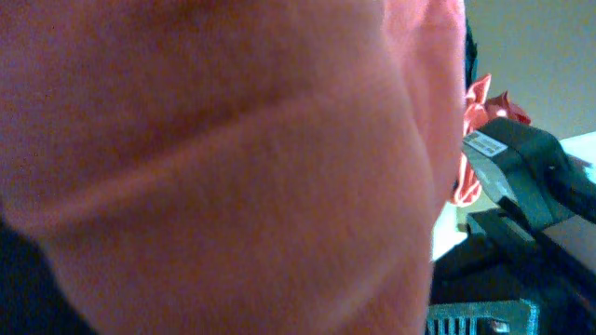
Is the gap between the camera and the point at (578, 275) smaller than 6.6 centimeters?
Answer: No.
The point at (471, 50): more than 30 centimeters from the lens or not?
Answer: Yes.
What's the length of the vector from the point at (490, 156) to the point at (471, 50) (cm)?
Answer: 47.0 centimeters.
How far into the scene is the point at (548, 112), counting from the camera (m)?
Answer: 0.596 meters.
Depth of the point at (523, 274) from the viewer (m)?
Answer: 0.131 meters.
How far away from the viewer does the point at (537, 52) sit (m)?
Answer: 0.592 meters.
